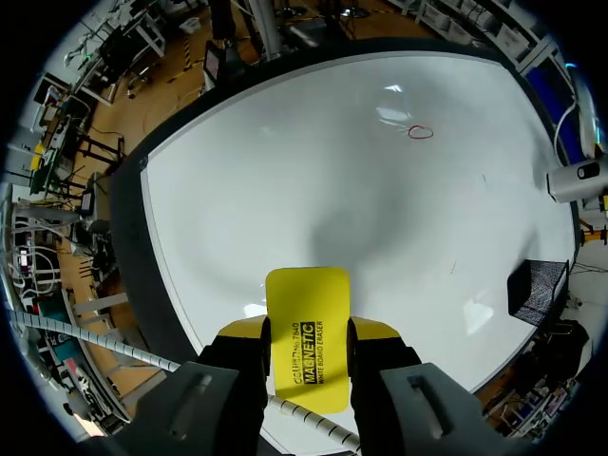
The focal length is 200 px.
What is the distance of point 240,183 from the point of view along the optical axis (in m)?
0.209

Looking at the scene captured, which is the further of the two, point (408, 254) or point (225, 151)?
point (225, 151)

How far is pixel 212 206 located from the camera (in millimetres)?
211

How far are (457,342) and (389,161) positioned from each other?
250mm

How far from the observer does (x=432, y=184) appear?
0.633 feet

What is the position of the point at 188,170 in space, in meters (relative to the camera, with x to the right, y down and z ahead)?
(-0.155, -0.080, 0.216)

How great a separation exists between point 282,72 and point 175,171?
203mm

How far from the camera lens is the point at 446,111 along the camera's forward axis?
0.193 m

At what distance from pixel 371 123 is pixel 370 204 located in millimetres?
98

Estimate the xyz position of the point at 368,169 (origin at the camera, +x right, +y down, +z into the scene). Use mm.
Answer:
(63, -67, 199)

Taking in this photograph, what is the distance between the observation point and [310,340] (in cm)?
9.6

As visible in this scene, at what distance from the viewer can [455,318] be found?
183 millimetres

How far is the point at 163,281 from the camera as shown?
21.3 cm

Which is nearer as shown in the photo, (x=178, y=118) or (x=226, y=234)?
(x=226, y=234)

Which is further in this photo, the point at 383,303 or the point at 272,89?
the point at 272,89

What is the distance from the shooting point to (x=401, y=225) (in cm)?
19.4

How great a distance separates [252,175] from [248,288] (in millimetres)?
123

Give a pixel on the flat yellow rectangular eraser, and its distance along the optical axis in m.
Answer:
(306, 324), 0.099 m
